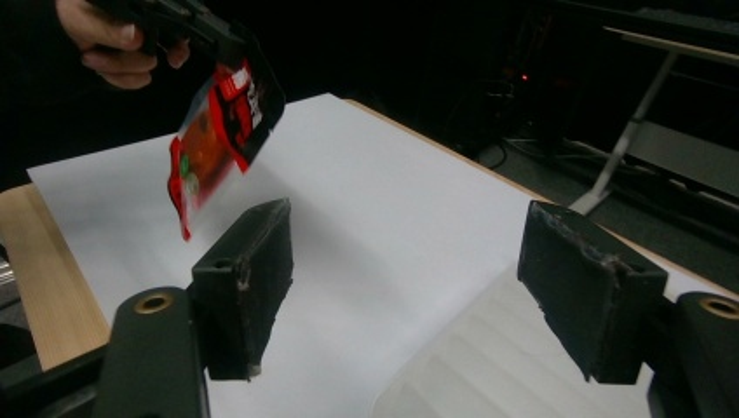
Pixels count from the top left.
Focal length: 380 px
Give me the direct distance from the spot at column 691, row 197 to the spot at column 161, row 150.
(A) 100.8 centimeters (B) 218.3 centimeters
B

At what distance from the camera does the spot at column 396, row 354 appear?
(A) 23.3 centimeters (B) 32.7 centimeters
B

How much further from the lens than the spot at column 237, row 133 is the spot at column 691, row 197?
(A) 69.8 centimeters (B) 33.0 centimeters (C) 312.2 centimeters (D) 147.6 centimeters
D

Find the distance between the spot at column 515, row 129 and the camera.
(A) 213.7 centimeters (B) 109.7 centimeters
A

How far from the spot at column 396, row 354 is the spot at column 515, row 129?
(A) 333.4 centimeters (B) 128.1 centimeters (C) 206.6 centimeters
C

Is the gap between the camera and the spot at column 161, row 150 smaller than 40 centimeters?
(A) Yes (B) No
B

What distance is the spot at column 647, row 152 from the camera at?
(A) 211.1 centimeters (B) 301.6 centimeters (C) 431.0 centimeters (D) 147.7 centimeters
D

Range to the spot at column 645, row 356?
(A) 6.9 centimeters (B) 1.6 centimeters (C) 3.3 centimeters
A

